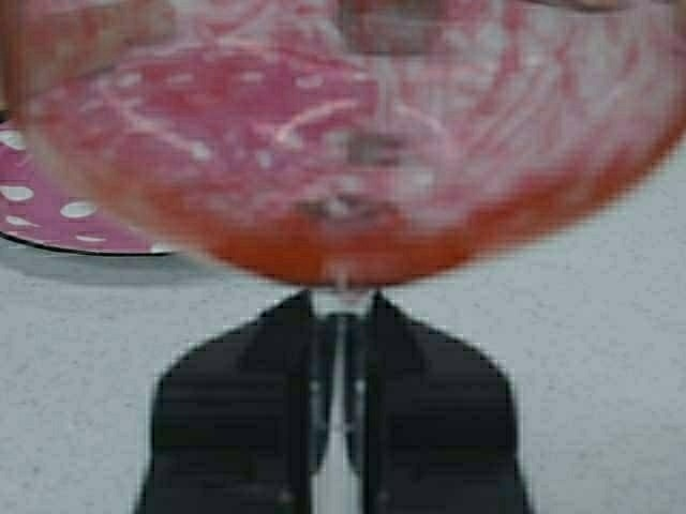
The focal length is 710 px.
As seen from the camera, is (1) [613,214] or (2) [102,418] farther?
(1) [613,214]

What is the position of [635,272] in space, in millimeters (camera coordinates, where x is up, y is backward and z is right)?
(1, -274, 112)

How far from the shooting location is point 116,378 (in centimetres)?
21.9

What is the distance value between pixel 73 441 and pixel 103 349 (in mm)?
41

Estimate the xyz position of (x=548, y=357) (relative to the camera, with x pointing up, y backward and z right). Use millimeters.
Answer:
(-26, -230, 66)

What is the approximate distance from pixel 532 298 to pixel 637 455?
0.077 metres

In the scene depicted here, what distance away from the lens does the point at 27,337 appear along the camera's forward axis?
0.773ft

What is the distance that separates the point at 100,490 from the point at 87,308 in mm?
84

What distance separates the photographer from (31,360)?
226 millimetres

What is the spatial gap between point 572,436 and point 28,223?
23.3 cm

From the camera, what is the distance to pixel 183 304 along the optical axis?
0.828 ft

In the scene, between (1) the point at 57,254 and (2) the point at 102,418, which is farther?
(1) the point at 57,254

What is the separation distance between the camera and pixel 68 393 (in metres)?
0.213

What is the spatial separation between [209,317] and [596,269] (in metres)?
0.148

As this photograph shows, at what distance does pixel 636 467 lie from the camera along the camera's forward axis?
0.191m

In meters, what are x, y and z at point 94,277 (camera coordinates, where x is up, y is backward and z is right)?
(-0.001, -0.266, -0.093)

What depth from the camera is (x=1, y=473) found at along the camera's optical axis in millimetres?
187

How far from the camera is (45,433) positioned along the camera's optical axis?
0.653 ft

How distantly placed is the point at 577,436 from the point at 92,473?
13.3cm

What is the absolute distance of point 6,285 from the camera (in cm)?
26.2

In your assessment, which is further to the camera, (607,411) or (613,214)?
(613,214)
